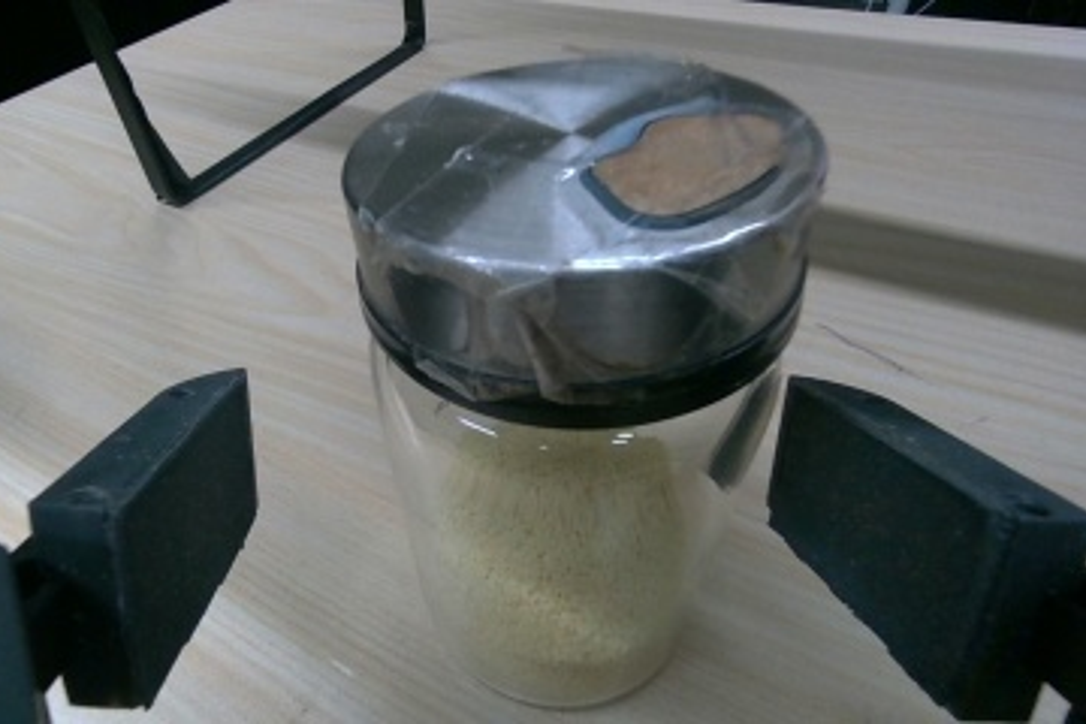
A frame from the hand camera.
> Does the metal shaker lid measure wider than 5.9cm across?
A) No
B) Yes
A
